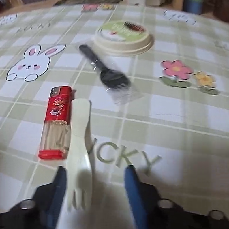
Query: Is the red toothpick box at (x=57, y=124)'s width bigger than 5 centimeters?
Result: no
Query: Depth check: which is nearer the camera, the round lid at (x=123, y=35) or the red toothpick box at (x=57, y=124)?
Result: the red toothpick box
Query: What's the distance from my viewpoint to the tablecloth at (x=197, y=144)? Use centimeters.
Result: around 14.7 centimeters
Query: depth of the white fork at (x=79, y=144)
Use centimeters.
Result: around 16.1 centimeters
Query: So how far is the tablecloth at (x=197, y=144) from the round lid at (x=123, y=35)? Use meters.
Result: around 0.178 meters
